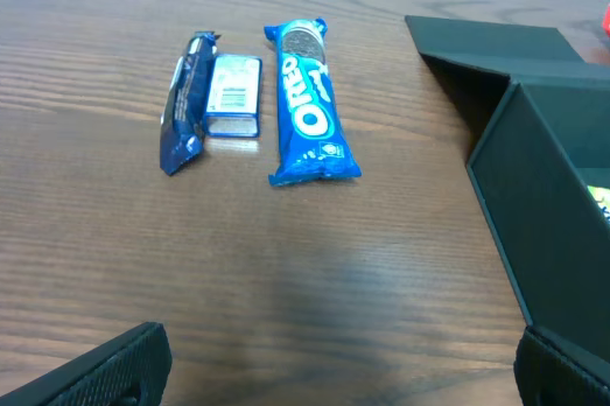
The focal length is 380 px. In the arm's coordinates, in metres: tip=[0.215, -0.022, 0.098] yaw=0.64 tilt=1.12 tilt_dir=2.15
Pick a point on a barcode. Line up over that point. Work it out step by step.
Barcode: at (235, 93)
Going straight down, the gripper lands: below the image
Error right in the image ~ -0.069 m
Error up in the image ~ 0.212 m
Image right, in the arm's axes = (cos(yaw), sin(yaw)) = (cos(0.64), sin(0.64)) = (0.802, 0.597)
Image up, in the arm's axes = (-sin(yaw), cos(yaw)) = (-0.597, 0.802)
Move = error right * image right + error up * image up = -0.069 * (0.802, 0.597) + 0.212 * (-0.597, 0.802) = (-0.182, 0.129) m
New position = tip + move = (0.215, -0.022) + (-0.182, 0.129) = (0.033, 0.107) m
Length of the move = sqrt((-0.182)**2 + 0.129**2) = 0.223 m
Lined up to begin with (within 0.02 m)? 0.223 >= 0.02, so no
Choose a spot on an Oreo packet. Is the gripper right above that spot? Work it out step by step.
Oreo packet: at (182, 134)
Going straight down, the gripper lands: below the image
Error right in the image ~ -0.093 m
Error up in the image ~ 0.158 m
Image right, in the arm's axes = (cos(yaw), sin(yaw)) = (cos(0.64), sin(0.64)) = (0.802, 0.597)
Image up, in the arm's axes = (-sin(yaw), cos(yaw)) = (-0.597, 0.802)
Move = error right * image right + error up * image up = -0.093 * (0.802, 0.597) + 0.158 * (-0.597, 0.802) = (-0.169, 0.071) m
New position = tip + move = (0.215, -0.022) + (-0.169, 0.071) = (0.046, 0.049) m
Length of the move = sqrt((-0.169)**2 + 0.071**2) = 0.183 m
Lined up (within 0.02 m)? 0.183 >= 0.02, so no
